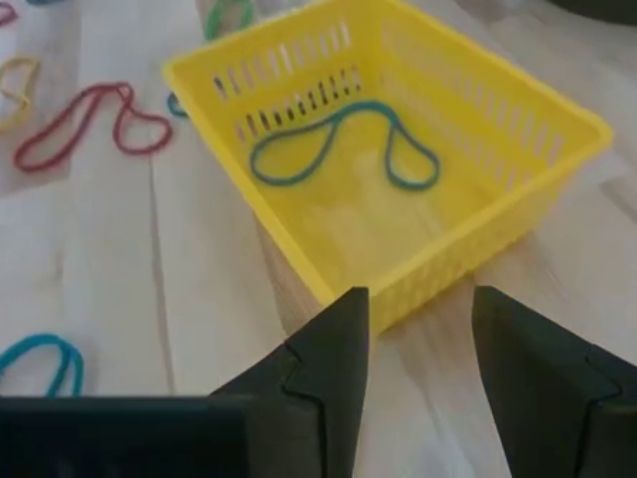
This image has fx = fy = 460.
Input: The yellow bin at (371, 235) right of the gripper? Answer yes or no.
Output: no
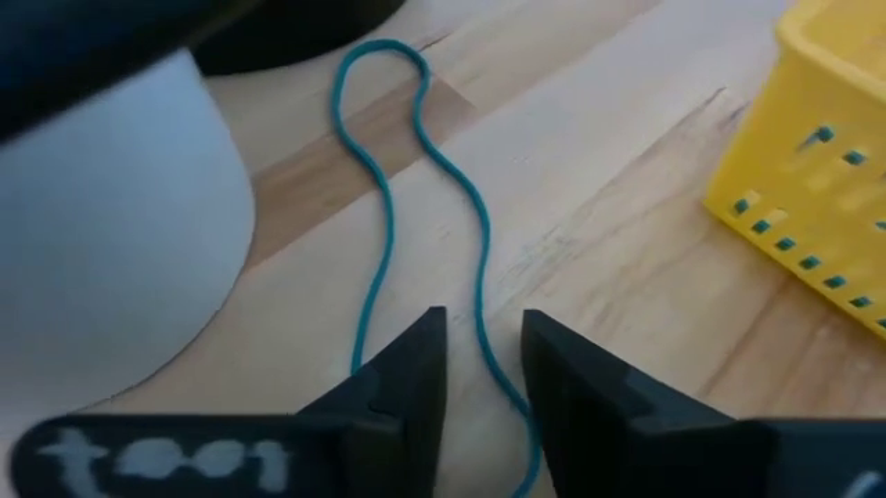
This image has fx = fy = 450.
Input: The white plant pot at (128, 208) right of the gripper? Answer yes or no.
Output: no
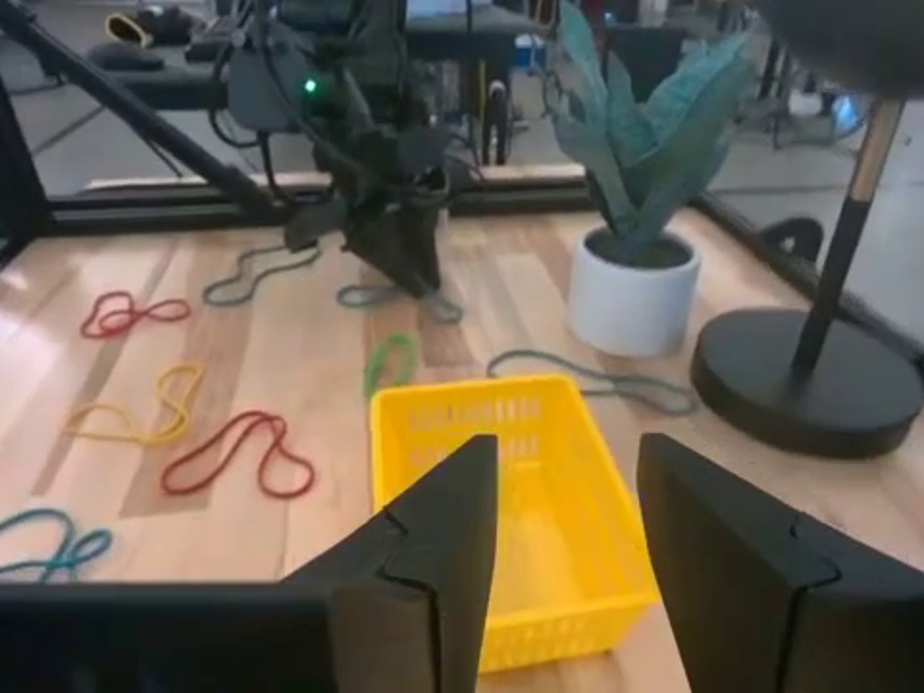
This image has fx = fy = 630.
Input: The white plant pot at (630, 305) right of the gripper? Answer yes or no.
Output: yes
